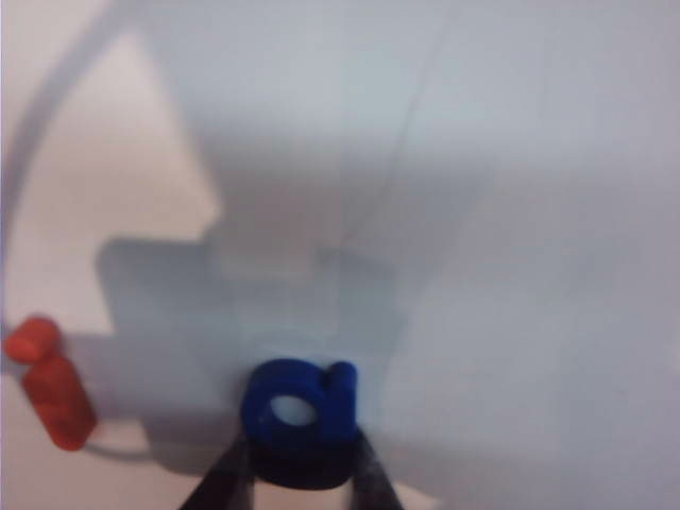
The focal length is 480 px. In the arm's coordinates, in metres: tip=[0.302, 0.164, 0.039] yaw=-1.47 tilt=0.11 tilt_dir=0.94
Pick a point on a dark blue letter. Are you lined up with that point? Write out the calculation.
Dark blue letter: pixel (300, 420)
Where the gripper would land: (300, 441)
Offset right in the image ≈ -0.001 m
Offset up in the image ≈ 0.002 m
Image right, in the arm's axes = (cos(yaw), sin(yaw)) = (cos(-1.47), sin(-1.47)) = (0.101, -0.995)
Image up, in the arm's axes = (-sin(yaw), cos(yaw)) = (0.995, 0.101)
Move = offset right * image right + offset up * image up = -0.001 * (0.101, -0.995) + 0.002 * (0.995, 0.101) = (0.002, 0.001) m
Goal = tip + move = (0.302, 0.164) + (0.002, 0.001) = (0.304, 0.165) m
Length of the move = sqrt(0.002^2 + 0.001^2) = 0.002 m
Lined up (within 0.02 m)? 0.002 < 0.02, so yes
